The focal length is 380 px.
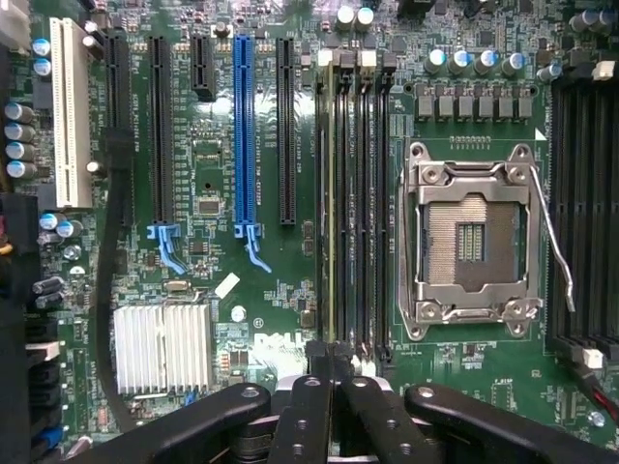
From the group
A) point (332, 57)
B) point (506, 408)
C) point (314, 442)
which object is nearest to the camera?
point (314, 442)

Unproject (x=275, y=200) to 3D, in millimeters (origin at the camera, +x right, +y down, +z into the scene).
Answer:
(-17, -18, 194)

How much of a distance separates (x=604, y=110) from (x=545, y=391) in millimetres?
154

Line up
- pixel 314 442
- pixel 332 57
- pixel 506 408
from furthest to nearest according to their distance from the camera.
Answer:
pixel 506 408, pixel 332 57, pixel 314 442

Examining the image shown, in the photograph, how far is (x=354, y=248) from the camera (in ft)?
0.639

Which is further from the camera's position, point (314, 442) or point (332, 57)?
point (332, 57)

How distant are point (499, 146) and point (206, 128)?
5.98 inches

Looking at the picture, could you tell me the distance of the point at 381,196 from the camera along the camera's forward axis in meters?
0.195

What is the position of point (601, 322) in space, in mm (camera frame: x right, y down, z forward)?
(159, 46, 204)

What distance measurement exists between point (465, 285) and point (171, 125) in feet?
0.562

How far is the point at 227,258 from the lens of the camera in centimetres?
19.4

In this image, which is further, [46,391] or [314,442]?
[46,391]

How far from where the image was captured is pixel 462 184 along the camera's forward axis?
0.633 ft

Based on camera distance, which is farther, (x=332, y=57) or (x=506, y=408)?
(x=506, y=408)

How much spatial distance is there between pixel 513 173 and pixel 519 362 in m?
0.102

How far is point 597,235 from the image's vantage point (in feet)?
0.658

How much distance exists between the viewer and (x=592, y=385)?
0.612ft

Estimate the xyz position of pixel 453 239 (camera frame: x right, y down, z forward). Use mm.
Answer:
(75, 1, 197)

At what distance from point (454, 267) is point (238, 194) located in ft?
0.381

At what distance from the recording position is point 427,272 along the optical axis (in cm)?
19.7

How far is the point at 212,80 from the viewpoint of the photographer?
0.187m

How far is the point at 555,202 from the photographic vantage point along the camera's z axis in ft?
0.649

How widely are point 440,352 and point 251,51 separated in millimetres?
182
